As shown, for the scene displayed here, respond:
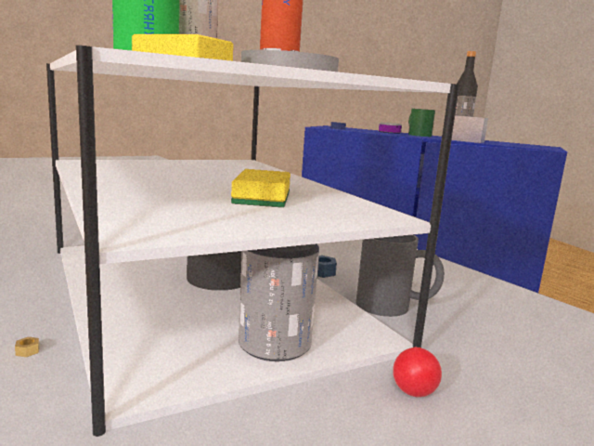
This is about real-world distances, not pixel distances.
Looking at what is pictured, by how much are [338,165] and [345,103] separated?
269.0 centimetres

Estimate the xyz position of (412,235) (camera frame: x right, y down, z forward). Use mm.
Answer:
(146, 16, 616)

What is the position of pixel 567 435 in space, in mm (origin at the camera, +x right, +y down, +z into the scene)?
(222, 174, 399)

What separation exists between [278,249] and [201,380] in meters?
0.133

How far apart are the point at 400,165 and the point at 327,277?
3.478 feet

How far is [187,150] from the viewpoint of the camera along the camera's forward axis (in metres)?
3.905

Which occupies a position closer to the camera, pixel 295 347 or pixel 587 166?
pixel 295 347

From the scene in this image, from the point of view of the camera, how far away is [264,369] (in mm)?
449

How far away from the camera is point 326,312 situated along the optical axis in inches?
22.72

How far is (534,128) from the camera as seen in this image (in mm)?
4355

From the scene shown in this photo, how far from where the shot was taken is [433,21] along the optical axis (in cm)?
443.0

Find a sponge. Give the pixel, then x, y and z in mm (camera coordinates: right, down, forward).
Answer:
[261,188], at (-37, -36, 498)

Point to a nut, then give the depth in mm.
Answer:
[327,267], 710 mm

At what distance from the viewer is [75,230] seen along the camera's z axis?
33.55 inches

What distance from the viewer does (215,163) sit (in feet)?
2.573

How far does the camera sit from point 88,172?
0.311 metres

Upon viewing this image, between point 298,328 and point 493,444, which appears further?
point 298,328

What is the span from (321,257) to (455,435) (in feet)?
1.245

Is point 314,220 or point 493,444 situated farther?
point 314,220
